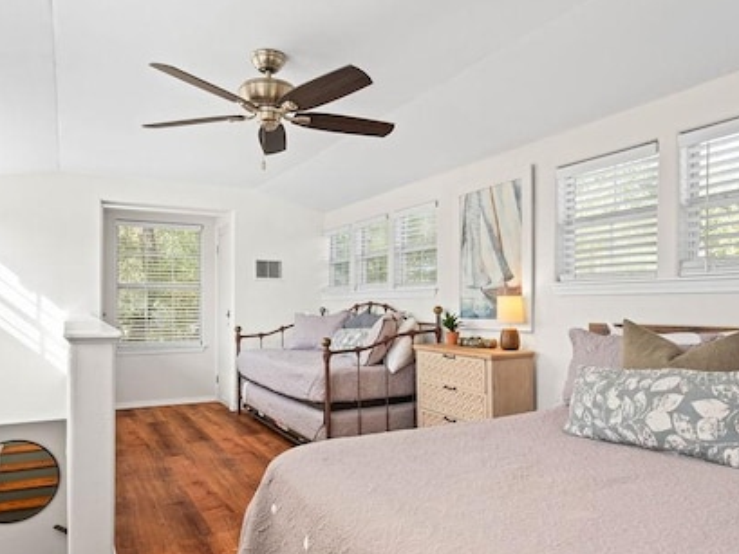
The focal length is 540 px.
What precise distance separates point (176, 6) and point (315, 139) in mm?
2137

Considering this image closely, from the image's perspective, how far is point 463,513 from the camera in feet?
4.37

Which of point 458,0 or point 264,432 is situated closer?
point 458,0

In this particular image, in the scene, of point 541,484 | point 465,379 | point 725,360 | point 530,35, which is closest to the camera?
point 541,484

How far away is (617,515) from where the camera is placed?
52.4 inches

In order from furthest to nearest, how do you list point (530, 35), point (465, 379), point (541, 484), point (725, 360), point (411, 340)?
point (411, 340) → point (465, 379) → point (530, 35) → point (725, 360) → point (541, 484)

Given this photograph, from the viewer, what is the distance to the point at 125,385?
5823 mm

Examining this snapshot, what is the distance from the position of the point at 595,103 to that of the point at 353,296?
319cm

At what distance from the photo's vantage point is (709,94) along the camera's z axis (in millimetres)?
2791

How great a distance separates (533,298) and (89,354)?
2701mm

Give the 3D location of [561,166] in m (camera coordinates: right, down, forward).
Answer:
(1.20, -0.69, 3.52)

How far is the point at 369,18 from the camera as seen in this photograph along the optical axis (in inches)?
97.3

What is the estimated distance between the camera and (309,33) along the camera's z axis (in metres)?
2.55

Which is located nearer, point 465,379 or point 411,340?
point 465,379

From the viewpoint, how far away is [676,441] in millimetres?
1848

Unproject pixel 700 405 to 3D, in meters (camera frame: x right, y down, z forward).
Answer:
(1.10, 0.43, 1.85)

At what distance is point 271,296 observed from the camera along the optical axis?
603 cm

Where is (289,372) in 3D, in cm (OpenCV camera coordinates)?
(-64, 77, 426)

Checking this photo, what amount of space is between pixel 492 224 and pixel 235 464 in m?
2.53

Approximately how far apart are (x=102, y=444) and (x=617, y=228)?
2912 mm

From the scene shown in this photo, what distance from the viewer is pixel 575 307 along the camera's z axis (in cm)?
339

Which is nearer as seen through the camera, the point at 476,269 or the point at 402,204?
the point at 476,269

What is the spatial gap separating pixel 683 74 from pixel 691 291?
1057 millimetres
